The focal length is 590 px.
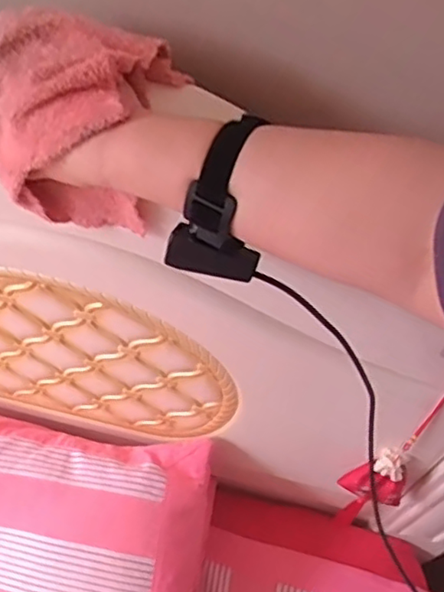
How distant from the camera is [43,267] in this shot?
0.61m

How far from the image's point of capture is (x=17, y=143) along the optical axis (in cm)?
46.7

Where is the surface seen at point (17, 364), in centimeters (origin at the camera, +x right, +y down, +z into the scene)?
(-27.7, 9.1, 77.5)

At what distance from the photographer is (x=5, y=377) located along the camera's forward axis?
81.1cm

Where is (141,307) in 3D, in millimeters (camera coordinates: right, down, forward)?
(-86, 13, 626)

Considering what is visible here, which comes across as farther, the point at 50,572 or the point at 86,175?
the point at 50,572

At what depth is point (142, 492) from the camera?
0.73 metres

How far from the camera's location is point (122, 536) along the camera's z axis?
710 mm

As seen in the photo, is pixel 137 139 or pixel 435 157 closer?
pixel 435 157

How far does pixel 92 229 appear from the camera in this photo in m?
0.56

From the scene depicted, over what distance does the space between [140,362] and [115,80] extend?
0.33 m

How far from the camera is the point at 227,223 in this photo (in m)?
0.43

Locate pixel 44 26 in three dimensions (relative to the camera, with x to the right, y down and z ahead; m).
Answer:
(-0.132, -0.190, 0.473)

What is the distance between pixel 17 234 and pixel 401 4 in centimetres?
35.8

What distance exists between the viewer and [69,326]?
0.68 meters

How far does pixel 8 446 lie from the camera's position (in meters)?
0.78

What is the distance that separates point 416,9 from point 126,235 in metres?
0.27

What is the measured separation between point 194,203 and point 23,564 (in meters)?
0.55

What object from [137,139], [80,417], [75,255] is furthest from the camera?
[80,417]

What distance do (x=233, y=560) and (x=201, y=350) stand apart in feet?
1.32

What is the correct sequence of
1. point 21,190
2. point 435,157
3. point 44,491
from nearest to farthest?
1. point 435,157
2. point 21,190
3. point 44,491

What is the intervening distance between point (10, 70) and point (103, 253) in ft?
0.56

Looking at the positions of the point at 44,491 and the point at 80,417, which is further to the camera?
the point at 80,417
